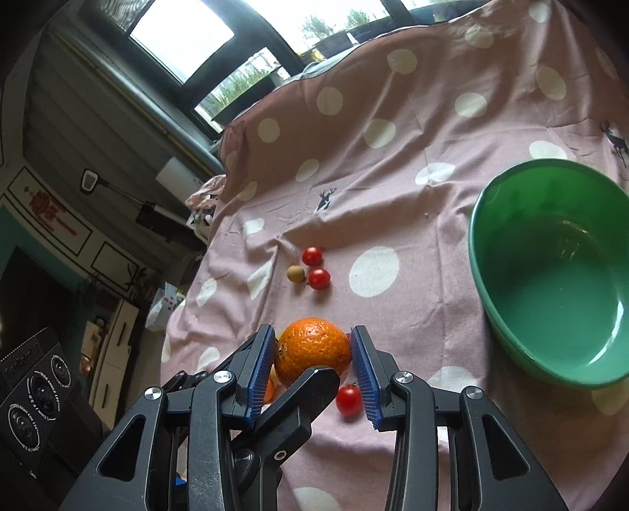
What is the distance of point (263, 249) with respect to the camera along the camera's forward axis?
40.0 centimetres

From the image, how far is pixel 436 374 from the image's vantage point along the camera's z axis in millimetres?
176

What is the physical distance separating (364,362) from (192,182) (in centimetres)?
126.9

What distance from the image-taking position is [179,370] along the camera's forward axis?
40.7 cm

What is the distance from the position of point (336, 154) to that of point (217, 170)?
3.001 ft

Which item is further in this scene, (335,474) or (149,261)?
(149,261)

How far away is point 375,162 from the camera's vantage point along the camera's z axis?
1.312ft

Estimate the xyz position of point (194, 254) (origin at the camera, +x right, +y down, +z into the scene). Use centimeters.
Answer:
(-91.9, -11.9, 170.2)

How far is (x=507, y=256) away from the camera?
0.185 metres

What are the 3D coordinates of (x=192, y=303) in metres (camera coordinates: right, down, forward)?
(-0.281, 0.078, 0.509)

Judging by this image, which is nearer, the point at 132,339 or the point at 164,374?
the point at 164,374

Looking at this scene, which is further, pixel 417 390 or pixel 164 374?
pixel 164 374

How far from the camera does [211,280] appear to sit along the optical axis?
51.2 centimetres

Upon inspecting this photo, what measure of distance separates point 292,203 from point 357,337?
0.424 m

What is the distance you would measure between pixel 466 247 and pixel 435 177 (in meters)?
0.153

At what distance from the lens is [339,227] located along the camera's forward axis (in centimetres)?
34.1

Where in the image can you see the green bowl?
[566,244]

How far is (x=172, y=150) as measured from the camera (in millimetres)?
1015
